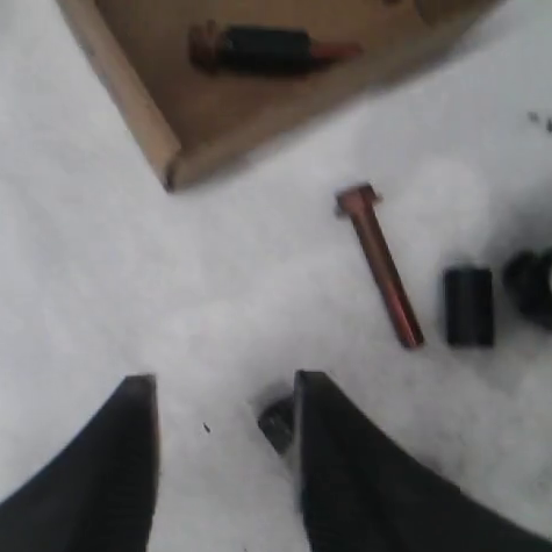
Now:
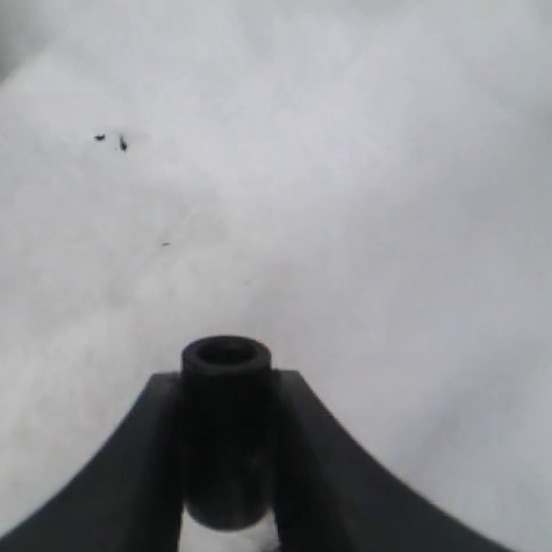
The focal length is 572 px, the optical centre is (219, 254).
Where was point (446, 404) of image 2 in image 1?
out of view
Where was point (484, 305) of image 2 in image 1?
out of view
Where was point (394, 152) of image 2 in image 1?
out of view
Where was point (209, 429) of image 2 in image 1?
moved
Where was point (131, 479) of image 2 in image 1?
on the gripper
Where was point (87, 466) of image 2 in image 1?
on the gripper
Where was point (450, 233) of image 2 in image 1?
out of view
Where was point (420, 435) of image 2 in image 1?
out of view
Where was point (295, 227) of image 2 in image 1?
out of view
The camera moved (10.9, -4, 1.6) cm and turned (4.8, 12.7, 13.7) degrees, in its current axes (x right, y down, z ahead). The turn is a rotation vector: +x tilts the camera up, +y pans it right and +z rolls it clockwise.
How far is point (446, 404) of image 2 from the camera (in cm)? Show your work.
Match in image 1: out of view, so can't triangulate
Depth by eye ≈ 29.1 cm
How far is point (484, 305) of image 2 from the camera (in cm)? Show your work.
Match in image 1: out of view, so can't triangulate
Depth by eye ≈ 31.0 cm
